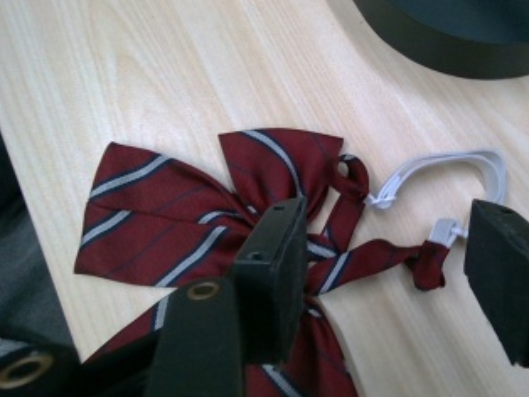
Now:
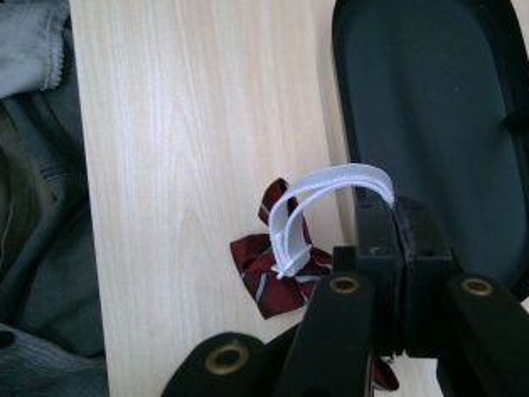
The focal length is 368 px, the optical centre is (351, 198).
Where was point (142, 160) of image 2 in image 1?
[43, 16]
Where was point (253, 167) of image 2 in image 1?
out of view
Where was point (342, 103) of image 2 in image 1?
out of view
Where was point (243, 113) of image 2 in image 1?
out of view
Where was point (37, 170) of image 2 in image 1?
out of view
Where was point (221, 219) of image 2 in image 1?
[169, 54]
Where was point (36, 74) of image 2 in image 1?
out of view
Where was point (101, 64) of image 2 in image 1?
out of view
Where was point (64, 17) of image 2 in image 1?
out of view
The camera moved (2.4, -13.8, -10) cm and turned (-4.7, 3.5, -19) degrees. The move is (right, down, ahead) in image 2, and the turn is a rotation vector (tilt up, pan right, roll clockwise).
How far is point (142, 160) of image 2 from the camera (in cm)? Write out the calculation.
Match in image 1: (43, 16)
Lens distortion: small
With the camera's turn undone = (43, 16) rotated by (4.7, -3.5, 19) degrees = (75, -140)
Parallax in y = -140 - 160 = -300 px
Pixels from centre = -140 - 198 = -338 px
Depth = (focal length * move down - pixels from centre * move ahead) / parallax = (368 * (-13.8) - (-338) * (-10)) / (-300) = (-5078.4 - 3380) / (-300) = -8458.4 / (-300) = 28.2 cm
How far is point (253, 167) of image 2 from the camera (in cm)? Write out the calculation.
Match in image 1: out of view, so can't triangulate
Depth ≈ 29.0 cm
